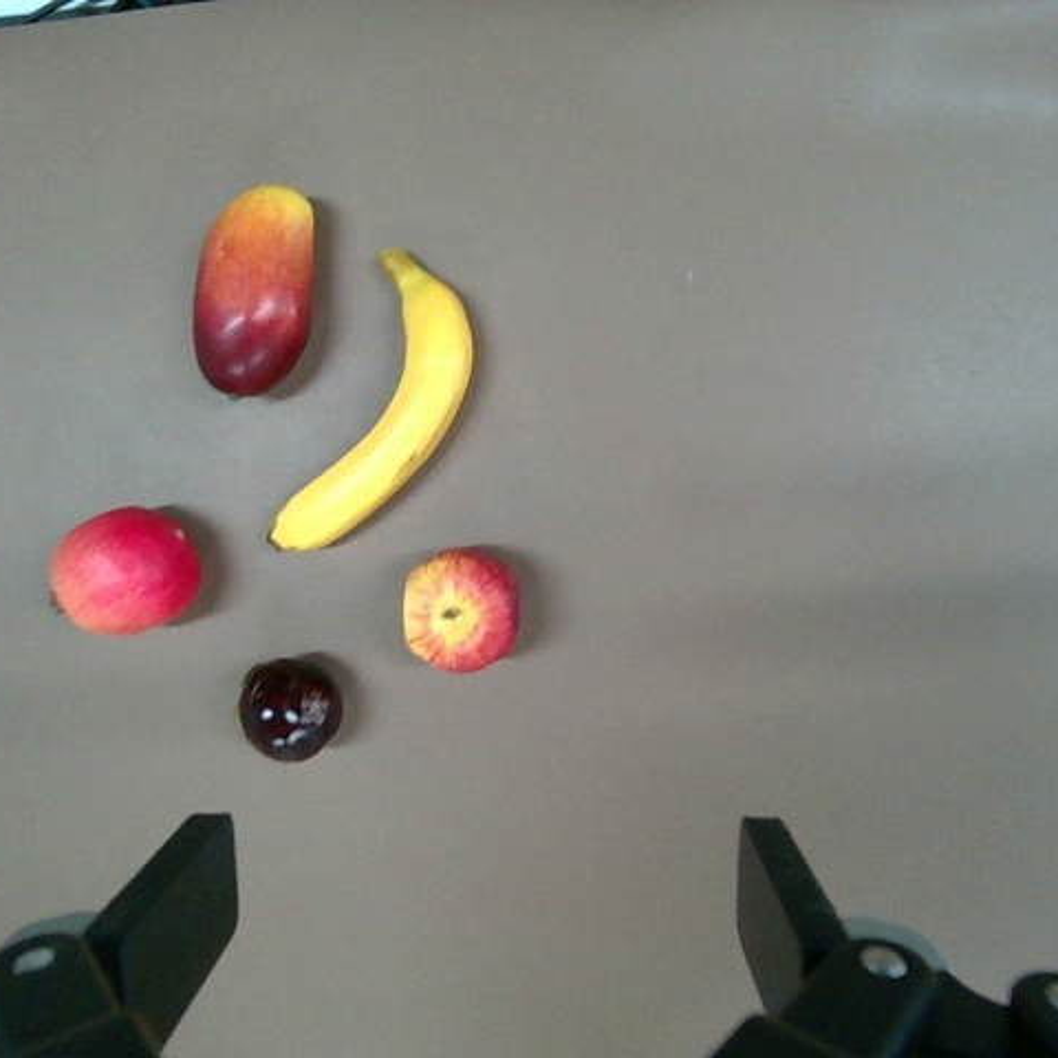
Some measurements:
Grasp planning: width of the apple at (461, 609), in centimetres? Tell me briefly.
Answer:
6.4cm
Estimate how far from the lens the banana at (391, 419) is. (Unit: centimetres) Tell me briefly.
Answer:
48.8cm from the camera.
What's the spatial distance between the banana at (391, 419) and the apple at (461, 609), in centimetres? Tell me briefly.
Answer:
It's about 11.7cm.
